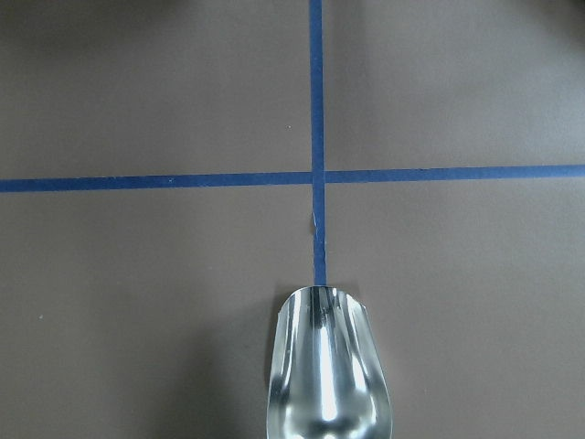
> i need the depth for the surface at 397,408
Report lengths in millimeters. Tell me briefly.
364 millimetres, roughly.
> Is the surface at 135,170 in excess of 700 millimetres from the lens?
Nope
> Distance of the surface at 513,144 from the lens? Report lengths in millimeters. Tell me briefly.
Estimated at 356 millimetres.
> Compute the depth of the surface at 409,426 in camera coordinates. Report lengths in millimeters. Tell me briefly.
366 millimetres from the camera.
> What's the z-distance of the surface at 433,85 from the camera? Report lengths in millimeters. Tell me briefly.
The depth is 348 millimetres.
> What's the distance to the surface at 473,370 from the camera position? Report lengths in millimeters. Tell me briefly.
Somewhere near 367 millimetres.
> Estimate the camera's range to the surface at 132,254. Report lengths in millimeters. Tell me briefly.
Estimated at 340 millimetres.
